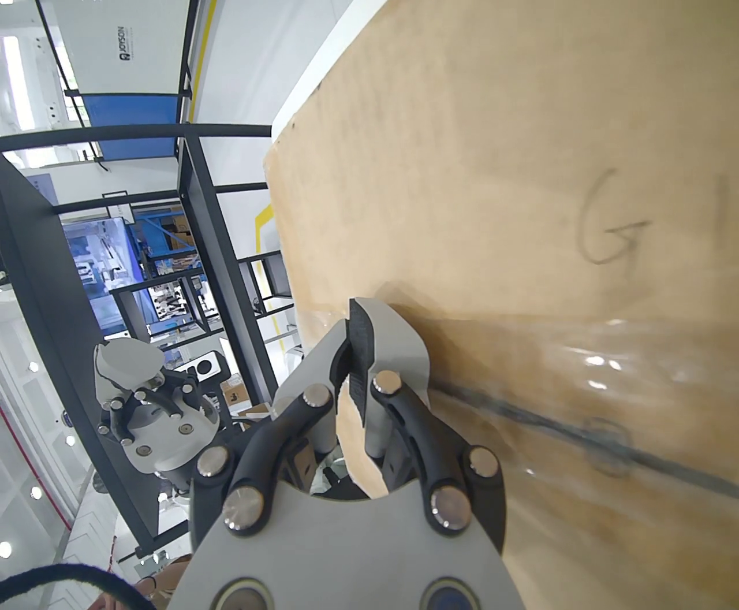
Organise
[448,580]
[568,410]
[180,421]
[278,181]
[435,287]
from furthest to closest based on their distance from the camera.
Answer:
[180,421] > [278,181] > [435,287] > [568,410] > [448,580]

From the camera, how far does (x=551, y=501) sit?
0.08 metres

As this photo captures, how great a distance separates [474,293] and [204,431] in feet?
0.83

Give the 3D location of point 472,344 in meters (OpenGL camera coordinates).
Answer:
(0.036, -0.011, -0.088)

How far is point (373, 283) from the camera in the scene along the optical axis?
0.12 meters

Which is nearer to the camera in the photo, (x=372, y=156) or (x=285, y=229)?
(x=372, y=156)

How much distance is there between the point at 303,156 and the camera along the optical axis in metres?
0.13

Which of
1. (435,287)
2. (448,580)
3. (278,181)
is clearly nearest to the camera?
(448,580)

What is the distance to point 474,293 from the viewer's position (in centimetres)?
8.2

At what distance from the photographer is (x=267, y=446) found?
70 millimetres

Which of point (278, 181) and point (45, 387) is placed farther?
point (45, 387)

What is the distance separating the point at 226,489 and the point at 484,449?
64 millimetres

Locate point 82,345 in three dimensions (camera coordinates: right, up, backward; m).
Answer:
(-0.554, -0.068, -0.543)

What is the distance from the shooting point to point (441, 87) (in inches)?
2.70

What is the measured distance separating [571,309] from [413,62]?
0.255ft

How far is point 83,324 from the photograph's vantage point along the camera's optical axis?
1.923 ft

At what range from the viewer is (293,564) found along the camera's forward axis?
0.168 feet

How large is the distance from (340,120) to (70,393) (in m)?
0.62

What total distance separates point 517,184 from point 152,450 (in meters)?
0.30

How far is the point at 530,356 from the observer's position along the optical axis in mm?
74

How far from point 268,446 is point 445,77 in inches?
4.12

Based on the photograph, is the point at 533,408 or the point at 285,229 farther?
the point at 285,229

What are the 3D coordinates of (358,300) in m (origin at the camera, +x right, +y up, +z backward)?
(0.000, 0.003, -0.109)
